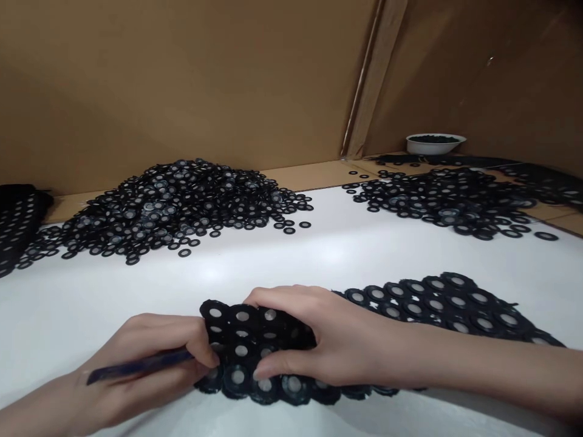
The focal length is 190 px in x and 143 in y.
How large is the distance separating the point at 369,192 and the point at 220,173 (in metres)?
0.301

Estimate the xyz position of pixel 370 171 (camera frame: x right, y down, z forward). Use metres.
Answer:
(0.179, -0.149, 0.517)

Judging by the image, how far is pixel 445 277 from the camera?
253 mm

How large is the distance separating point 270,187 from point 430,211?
270 mm

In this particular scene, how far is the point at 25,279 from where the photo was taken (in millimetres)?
440

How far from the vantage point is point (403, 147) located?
0.653 m

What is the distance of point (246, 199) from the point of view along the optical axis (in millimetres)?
357

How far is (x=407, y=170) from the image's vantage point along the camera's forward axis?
20.19 inches

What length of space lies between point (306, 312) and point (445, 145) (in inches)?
25.35

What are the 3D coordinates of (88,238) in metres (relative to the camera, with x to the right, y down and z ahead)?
(-0.351, 0.047, 0.265)

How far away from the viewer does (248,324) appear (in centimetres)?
15.3

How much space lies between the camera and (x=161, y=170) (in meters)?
0.335

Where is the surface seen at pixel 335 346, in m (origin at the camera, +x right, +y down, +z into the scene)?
(0.027, 0.112, 0.135)

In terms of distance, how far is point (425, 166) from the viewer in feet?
1.726

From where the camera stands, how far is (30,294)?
0.437 m
